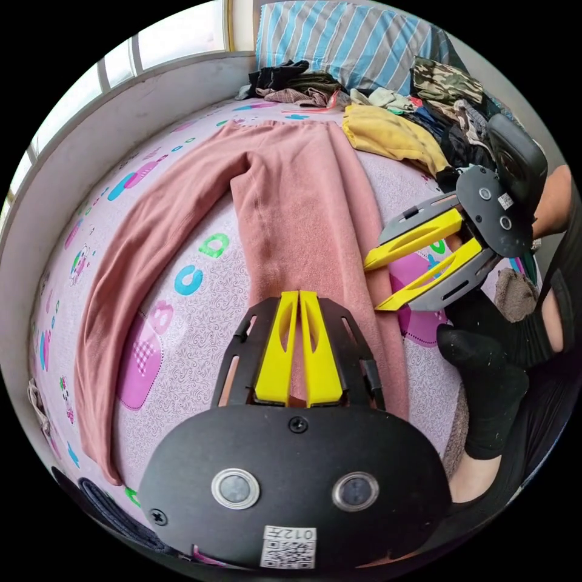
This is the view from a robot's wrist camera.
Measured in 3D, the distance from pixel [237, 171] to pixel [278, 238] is 17.9 centimeters.
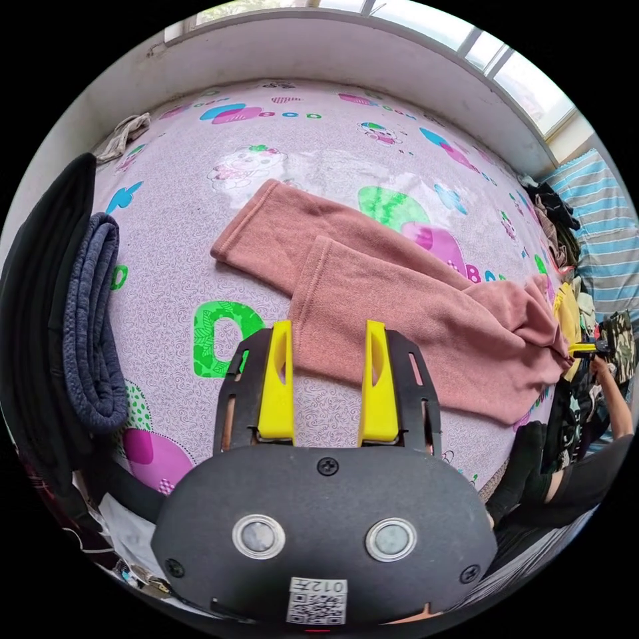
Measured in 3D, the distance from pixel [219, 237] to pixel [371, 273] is 19.6 centimeters.
